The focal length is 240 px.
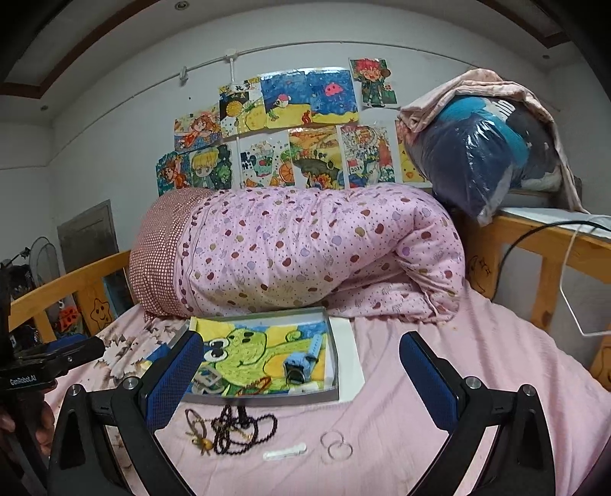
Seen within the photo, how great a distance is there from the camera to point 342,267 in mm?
460

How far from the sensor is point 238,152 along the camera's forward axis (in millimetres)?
1116

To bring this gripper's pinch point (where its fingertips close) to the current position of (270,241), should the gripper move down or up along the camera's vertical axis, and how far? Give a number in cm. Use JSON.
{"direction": "up", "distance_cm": 9.0}

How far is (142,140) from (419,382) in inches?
66.52

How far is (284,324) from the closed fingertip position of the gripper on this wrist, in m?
0.42

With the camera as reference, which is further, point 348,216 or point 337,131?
point 337,131

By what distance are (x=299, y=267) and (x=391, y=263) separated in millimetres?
218

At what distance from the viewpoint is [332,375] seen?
36.1 centimetres

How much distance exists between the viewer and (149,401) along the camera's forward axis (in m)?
0.06

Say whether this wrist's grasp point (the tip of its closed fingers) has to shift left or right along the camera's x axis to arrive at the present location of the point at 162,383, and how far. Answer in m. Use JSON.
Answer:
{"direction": "left", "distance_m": 0.051}

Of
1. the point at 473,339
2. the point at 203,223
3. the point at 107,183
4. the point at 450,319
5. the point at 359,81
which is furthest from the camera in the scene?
the point at 107,183

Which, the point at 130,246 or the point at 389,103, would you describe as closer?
the point at 389,103

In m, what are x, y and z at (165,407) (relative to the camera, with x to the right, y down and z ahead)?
(-0.050, 0.052, 0.064)

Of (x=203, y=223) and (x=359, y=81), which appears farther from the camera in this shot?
(x=359, y=81)

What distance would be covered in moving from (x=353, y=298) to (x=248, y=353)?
0.27 metres

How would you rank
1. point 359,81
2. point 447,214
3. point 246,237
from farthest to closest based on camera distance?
point 359,81
point 246,237
point 447,214

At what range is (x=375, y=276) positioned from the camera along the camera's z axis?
531 millimetres

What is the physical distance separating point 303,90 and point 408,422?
140.0cm

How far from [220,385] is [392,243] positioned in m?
0.42

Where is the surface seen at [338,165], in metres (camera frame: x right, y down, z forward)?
(0.193, -0.525, 1.130)

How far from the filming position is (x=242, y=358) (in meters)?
0.43

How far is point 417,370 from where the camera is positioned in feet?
0.28

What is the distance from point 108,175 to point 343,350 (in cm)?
178.7

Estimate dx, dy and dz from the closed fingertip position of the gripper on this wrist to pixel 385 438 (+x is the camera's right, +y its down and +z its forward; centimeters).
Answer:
(10.1, 17.5, 8.7)

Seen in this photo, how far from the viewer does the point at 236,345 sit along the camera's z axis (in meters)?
0.48

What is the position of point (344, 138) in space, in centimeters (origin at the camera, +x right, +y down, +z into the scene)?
(22.5, -66.8, 108.8)

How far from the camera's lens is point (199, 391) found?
327 mm
